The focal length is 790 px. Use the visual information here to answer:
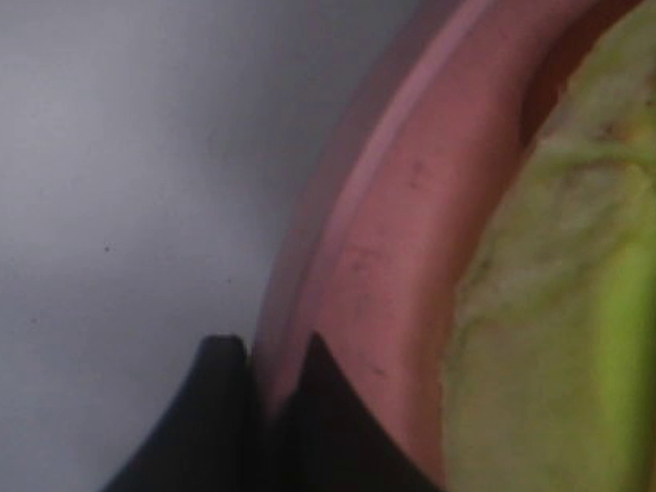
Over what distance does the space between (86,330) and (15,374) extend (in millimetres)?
23

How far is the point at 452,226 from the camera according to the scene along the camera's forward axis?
0.131 metres

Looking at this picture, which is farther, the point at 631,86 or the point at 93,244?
the point at 93,244

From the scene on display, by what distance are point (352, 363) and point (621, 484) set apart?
0.045 m

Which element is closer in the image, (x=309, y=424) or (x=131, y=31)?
(x=309, y=424)

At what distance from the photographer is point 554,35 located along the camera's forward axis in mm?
126

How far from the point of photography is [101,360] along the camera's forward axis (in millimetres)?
240

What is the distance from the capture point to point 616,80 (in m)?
0.124

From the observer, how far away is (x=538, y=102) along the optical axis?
0.417 ft

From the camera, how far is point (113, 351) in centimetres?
24.1

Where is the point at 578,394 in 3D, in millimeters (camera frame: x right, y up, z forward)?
(39, -23, 131)

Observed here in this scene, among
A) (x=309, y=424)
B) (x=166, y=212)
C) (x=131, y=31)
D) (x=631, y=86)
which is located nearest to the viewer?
(x=309, y=424)

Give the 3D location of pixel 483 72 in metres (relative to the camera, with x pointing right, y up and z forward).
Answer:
(0.024, 0.027, 0.125)

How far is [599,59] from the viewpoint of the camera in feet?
0.408

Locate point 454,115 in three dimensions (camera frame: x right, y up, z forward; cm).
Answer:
(2.0, 2.1, 12.6)

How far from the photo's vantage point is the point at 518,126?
0.129 m

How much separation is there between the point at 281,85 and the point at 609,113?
0.416 feet

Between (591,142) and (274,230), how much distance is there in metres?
0.139

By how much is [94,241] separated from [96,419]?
59 millimetres

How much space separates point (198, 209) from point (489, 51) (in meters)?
0.131

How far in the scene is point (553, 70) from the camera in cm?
12.6

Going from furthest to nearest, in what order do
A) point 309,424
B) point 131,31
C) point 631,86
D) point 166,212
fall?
point 166,212 > point 131,31 > point 631,86 > point 309,424

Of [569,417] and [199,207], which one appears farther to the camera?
[199,207]
